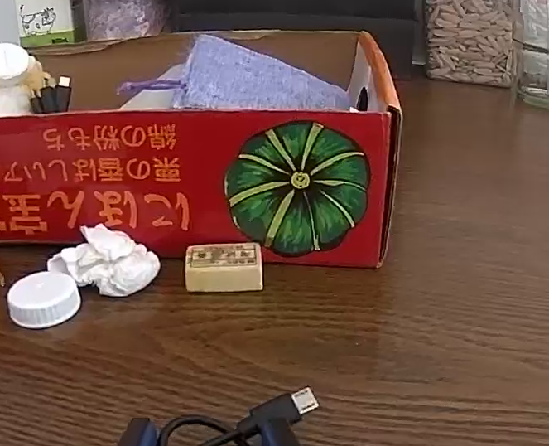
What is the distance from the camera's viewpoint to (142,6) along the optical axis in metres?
0.670

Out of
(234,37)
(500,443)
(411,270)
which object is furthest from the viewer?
(234,37)

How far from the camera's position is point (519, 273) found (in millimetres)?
268

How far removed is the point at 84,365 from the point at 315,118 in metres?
0.127

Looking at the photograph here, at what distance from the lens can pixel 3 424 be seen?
17.9 centimetres

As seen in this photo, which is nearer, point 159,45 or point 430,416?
point 430,416

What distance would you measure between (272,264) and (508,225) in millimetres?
134

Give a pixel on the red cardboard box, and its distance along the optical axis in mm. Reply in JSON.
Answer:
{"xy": [84, 207], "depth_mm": 265}

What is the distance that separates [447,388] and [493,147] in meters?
0.279

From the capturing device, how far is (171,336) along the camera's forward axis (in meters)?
0.224

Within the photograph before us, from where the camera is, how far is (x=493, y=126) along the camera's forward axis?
0.481 metres

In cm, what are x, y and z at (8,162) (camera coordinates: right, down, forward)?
(-11.7, -2.9, 25.7)

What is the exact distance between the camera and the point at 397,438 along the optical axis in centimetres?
17.8

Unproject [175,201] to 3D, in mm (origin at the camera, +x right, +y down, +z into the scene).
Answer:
(-42, -9, 261)

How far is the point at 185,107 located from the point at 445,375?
0.143 metres

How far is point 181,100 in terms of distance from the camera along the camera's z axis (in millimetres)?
252

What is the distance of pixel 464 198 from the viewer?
0.346m

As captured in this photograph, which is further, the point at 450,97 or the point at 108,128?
the point at 450,97
